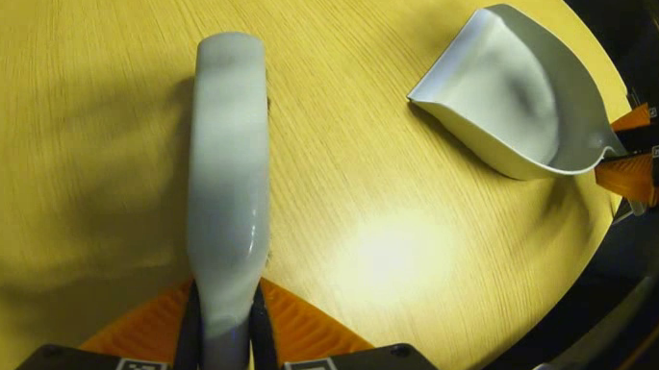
What's the camera depth reading for the wooden table at (56, 111)? A rough figure will do.
Roughly 14cm.
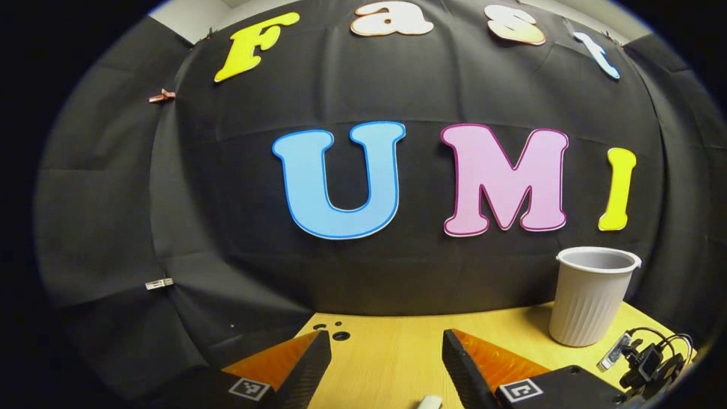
What's the camera depth reading for the spot at (566, 192)? A rough figure will do.
Roughly 44cm.
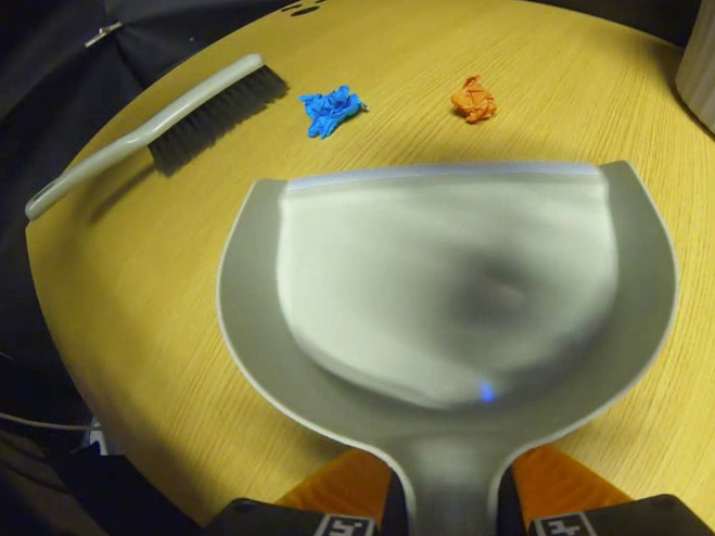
What's the camera depth reading for the orange crumpled scrap at (473, 99)? A rough figure will do.
Roughly 20cm.
